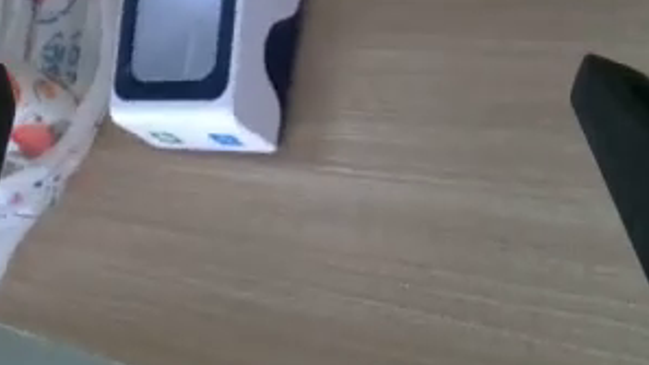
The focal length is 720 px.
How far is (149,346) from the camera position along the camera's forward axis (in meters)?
0.437

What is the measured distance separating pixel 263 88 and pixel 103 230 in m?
0.161

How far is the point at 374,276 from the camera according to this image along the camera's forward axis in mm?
381

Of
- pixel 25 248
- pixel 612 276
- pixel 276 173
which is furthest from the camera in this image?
pixel 25 248

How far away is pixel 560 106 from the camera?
358 mm

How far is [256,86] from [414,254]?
12.2 centimetres

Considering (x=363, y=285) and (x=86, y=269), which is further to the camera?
(x=86, y=269)

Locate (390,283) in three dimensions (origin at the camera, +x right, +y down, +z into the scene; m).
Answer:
(0.032, 0.050, 0.376)

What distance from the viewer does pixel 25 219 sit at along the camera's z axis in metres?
0.473

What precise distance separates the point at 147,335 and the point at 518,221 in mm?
230

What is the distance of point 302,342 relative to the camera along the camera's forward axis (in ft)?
1.286

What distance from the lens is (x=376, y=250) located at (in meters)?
0.384

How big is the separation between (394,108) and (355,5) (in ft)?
0.233

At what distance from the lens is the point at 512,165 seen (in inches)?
14.25

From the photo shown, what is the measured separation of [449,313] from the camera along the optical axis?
36.1 cm

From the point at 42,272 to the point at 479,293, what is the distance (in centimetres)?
30.3

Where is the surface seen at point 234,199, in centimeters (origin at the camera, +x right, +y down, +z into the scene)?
(-5.4, 1.0, 42.9)

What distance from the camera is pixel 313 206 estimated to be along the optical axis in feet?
1.329

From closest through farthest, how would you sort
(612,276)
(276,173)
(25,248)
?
(612,276)
(276,173)
(25,248)

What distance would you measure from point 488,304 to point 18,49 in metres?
0.411

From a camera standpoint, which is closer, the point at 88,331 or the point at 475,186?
the point at 475,186

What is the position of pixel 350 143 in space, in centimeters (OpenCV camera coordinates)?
(1.4, -2.2, 40.3)

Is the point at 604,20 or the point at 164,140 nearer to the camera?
the point at 604,20
